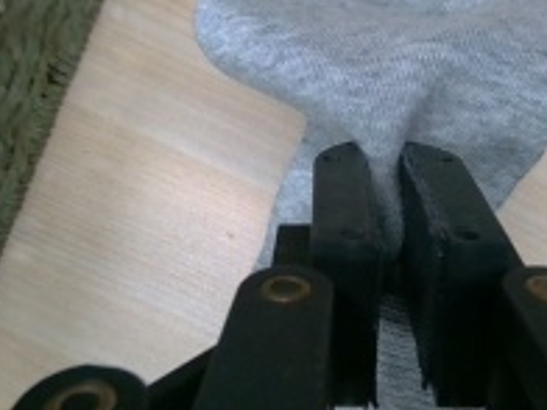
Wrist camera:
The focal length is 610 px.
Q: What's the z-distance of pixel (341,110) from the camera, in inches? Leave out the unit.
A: 5.0
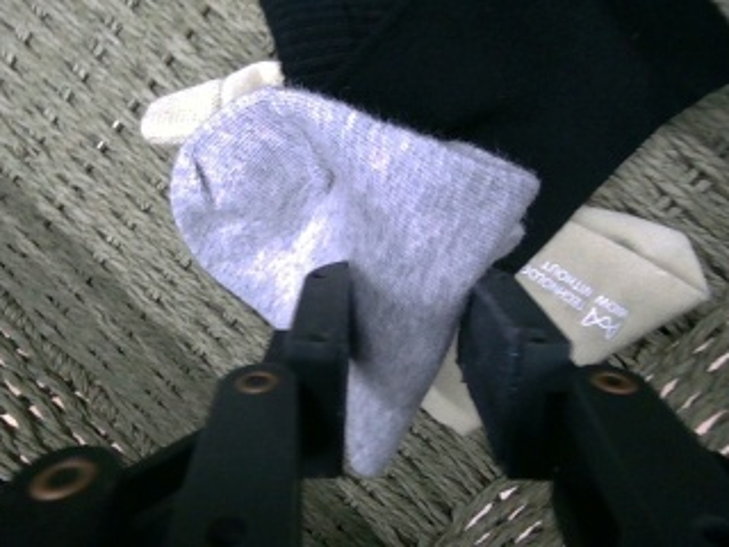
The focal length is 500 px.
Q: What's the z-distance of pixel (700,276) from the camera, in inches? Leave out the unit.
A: 5.7
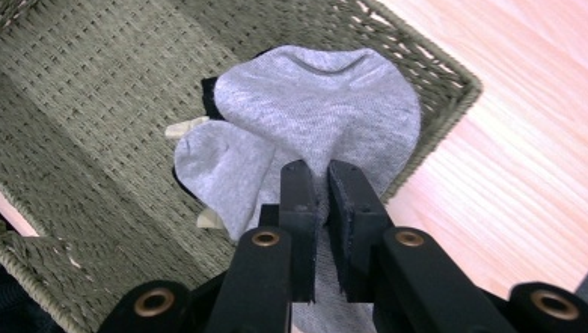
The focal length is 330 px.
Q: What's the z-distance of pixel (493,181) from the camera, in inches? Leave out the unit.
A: 11.9
